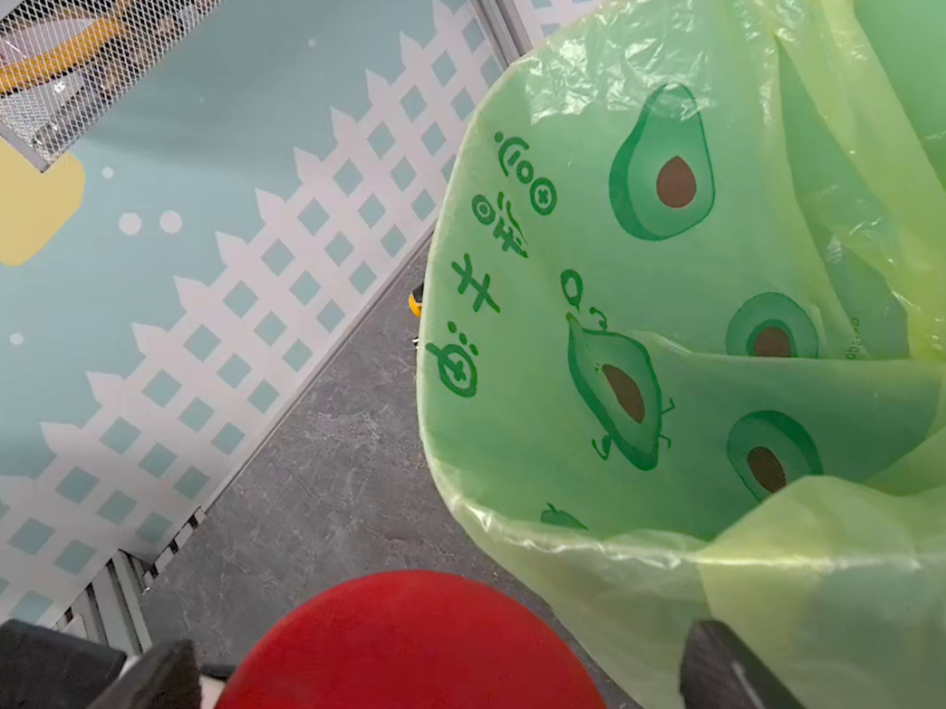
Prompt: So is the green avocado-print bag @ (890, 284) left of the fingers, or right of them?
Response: right

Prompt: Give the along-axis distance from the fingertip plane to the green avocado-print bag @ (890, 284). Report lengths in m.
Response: 0.197

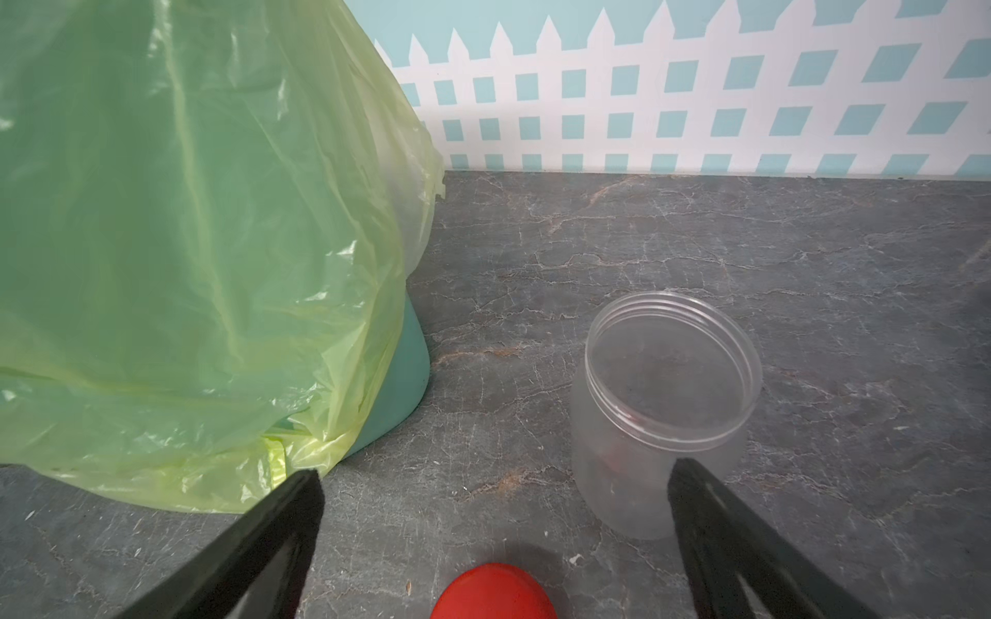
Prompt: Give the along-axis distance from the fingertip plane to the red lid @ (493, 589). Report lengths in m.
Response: 0.034

